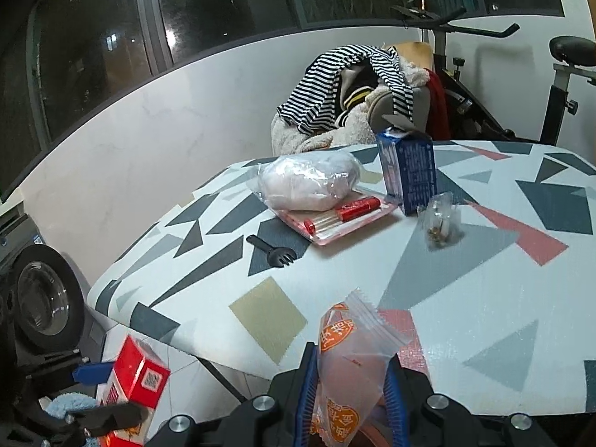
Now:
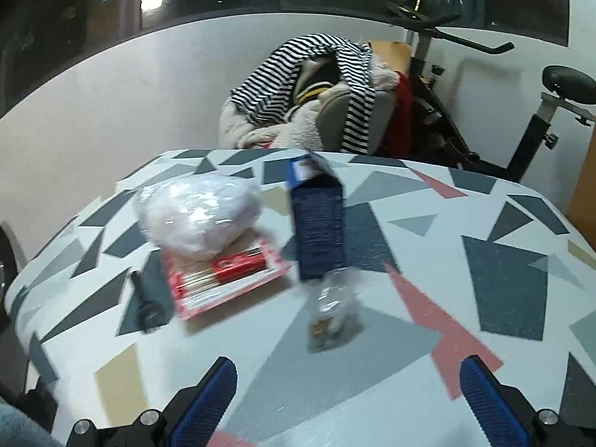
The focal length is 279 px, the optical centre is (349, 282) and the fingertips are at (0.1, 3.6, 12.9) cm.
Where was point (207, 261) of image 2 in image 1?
[327, 210]
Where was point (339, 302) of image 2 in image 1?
[445, 214]
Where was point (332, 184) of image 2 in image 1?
[423, 137]
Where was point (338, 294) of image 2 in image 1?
[442, 212]
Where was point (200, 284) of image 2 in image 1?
[329, 222]
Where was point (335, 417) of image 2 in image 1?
[462, 284]
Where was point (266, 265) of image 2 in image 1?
[379, 206]
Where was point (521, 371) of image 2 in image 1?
[583, 250]
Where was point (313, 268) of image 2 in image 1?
[416, 204]
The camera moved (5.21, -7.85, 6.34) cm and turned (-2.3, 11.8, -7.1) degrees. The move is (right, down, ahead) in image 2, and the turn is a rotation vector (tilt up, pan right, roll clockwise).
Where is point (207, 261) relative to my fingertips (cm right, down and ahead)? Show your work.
Same point in image 1: (327, 210)
Lens distortion: noticeable, but triangulation still works here
Without the rotation = (327, 210) rotated by (2.3, -11.8, 7.1) degrees = (277, 189)
Shift in y = 189 − 261 = -72 px
Pixels from centre = 189 − 282 = -93 px
Depth = (focal length × move down − pixels from centre × move ahead) ÷ shift = (279 × (-7.85) − (-93) × 6.34) ÷ (-72) = (-2190.15 − (-589.62)) ÷ (-72) = -1600.53 ÷ (-72) = 22.2 cm
Right of the camera ≈ -12.5 cm
Down from the camera ≈ -1.8 cm
From the fingertips = (right, down, depth) − fingertips = (-12.5, -1.8, 22.2) − (0.1, 3.6, 12.9) = (-12.6, -5.4, 9.3) cm
If I closed now, would that point be between the fingertips? no
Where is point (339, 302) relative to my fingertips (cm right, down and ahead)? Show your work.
Same point in image 1: (445, 214)
Lens distortion: small
Without the rotation = (445, 214) rotated by (2.3, -11.8, 7.1) degrees = (393, 214)
Shift in y = 214 − 302 = -88 px
Pixels from centre = 214 − 282 = -68 px
Depth = (focal length × move down − pixels from centre × move ahead) ÷ shift = (279 × (-7.85) − (-68) × 6.34) ÷ (-88) = (-2190.15 − (-431.12)) ÷ (-88) = -1759.03 ÷ (-88) = 20.0 cm
Right of the camera = (x − centre x) × depth ÷ focal length = (339 − 349) × 20.0 ÷ 279 = -0.7 cm
Down from the camera = (y − centre y) × depth ÷ focal length = (302 − 282) × 20.0 ÷ 279 = 1.4 cm
From the fingertips = (right, down, depth) − fingertips = (-0.7, 1.4, 20.0) − (0.1, 3.6, 12.9) = (-0.8, -2.2, 7.1) cm
If I closed now, would that point be between the fingertips? no
